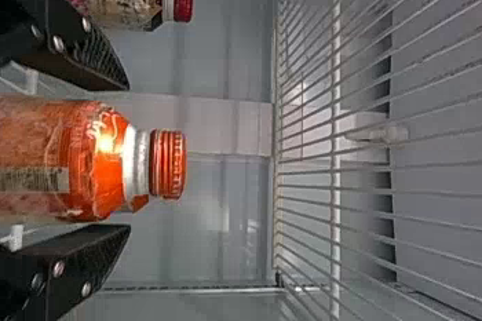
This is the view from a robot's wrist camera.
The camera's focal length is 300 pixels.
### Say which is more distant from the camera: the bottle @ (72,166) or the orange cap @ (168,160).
The orange cap.

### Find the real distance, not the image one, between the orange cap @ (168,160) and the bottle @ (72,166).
4.6 centimetres.

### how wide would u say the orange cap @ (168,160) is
1.9 centimetres.

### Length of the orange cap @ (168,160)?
3.7 centimetres.

